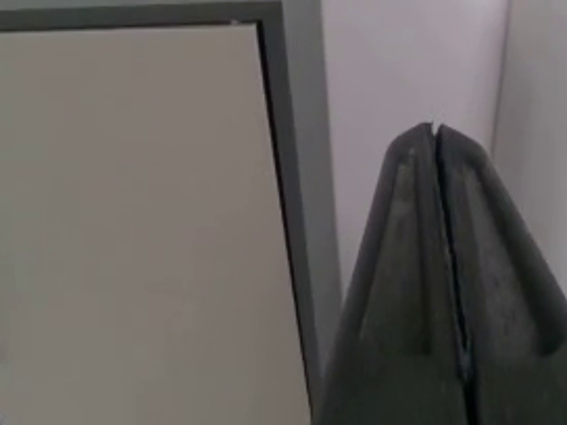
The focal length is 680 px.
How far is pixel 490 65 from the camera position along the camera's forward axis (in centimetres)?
62.7

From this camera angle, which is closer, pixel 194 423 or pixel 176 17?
pixel 176 17

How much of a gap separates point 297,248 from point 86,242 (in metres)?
0.12

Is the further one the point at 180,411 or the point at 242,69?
the point at 180,411

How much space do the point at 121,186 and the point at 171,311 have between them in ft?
0.35

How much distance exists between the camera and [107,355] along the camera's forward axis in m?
0.49

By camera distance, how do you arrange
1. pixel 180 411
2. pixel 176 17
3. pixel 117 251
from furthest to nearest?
pixel 180 411 > pixel 117 251 > pixel 176 17

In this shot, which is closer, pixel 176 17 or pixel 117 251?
pixel 176 17

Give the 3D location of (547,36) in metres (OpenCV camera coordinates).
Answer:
(0.185, -0.124, 0.465)

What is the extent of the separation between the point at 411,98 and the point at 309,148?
0.28 m

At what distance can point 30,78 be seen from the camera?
34.2cm

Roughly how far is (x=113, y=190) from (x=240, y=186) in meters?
0.07

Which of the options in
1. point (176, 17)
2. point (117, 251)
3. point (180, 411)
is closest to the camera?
point (176, 17)

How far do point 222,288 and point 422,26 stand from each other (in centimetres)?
31.8

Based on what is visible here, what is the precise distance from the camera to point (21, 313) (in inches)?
18.47

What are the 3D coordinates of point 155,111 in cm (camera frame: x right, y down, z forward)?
(-6.1, -4.9, 34.7)

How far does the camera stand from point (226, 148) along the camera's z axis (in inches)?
14.07

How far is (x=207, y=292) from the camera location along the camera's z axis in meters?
0.44

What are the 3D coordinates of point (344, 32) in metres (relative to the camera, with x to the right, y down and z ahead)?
(0.055, -0.163, 0.621)

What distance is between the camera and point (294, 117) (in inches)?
13.48

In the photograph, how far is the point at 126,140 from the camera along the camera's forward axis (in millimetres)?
361

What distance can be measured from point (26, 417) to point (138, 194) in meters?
0.27

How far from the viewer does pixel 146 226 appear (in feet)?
1.32
